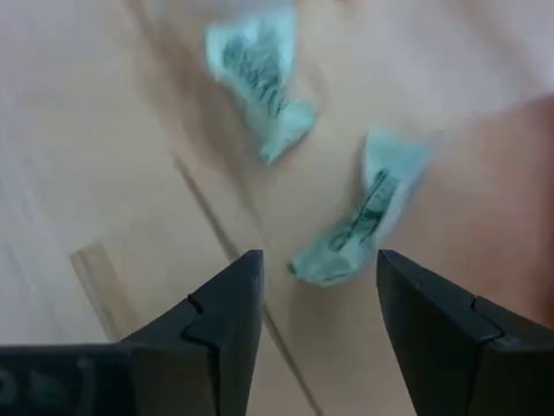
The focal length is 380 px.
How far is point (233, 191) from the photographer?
127 millimetres

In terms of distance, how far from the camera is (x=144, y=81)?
13.5 cm

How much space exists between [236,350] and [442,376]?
0.135 feet

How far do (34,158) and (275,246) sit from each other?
0.086 meters

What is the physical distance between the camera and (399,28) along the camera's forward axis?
0.139 metres

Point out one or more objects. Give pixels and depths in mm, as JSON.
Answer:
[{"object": "wrapper", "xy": [353, 231], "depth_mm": 113}]

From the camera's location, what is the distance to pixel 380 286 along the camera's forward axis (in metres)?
0.111

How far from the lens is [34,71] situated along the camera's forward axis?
136 millimetres

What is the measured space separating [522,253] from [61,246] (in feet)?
0.497

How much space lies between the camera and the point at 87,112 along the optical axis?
0.434 feet

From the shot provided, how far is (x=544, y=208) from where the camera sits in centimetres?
12.5

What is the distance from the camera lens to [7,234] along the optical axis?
0.124m

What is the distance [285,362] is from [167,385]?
8.2 centimetres

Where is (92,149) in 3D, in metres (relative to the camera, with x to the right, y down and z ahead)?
(-0.062, -0.020, 0.130)

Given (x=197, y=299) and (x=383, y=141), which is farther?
(x=383, y=141)

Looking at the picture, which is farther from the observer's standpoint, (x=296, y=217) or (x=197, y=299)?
(x=296, y=217)

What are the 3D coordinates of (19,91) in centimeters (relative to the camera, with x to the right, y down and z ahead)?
(-9.0, -4.0, 13.4)
